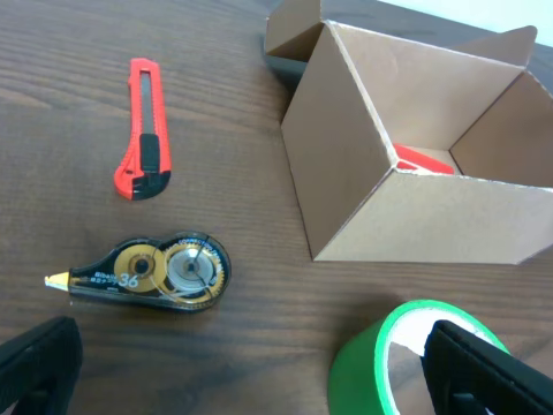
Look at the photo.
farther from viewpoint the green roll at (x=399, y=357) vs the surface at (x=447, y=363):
the green roll at (x=399, y=357)
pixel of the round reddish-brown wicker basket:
not visible
